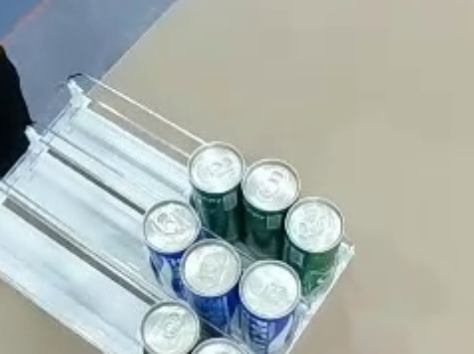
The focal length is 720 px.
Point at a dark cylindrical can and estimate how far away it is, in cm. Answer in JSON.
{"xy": [315, 223], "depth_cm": 61.4}
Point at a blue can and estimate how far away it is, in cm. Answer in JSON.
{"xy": [214, 267], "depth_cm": 60.1}
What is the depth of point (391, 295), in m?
0.734
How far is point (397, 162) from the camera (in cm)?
79.6
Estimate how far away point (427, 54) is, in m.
0.855
